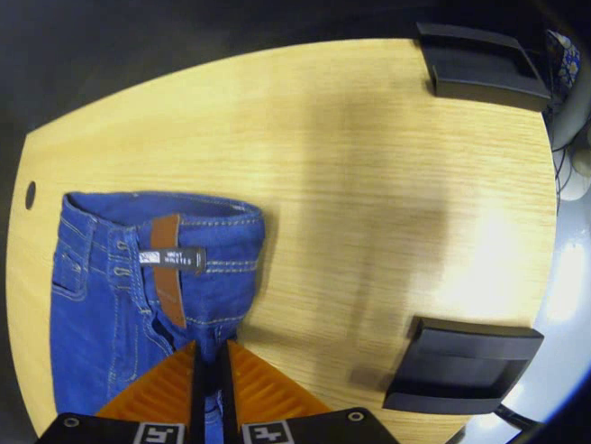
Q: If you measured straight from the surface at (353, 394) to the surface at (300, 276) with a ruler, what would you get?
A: 9.0 cm
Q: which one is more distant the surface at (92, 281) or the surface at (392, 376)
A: the surface at (92, 281)
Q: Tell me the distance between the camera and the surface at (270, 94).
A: 18.3 cm
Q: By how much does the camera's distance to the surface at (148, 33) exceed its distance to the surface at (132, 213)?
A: 23.7 cm
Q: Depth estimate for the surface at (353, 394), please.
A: 14.3 cm
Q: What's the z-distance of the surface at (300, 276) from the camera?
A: 16.4 cm
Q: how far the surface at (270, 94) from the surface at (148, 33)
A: 52.9 cm
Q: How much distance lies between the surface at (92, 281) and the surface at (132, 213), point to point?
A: 9.2 cm
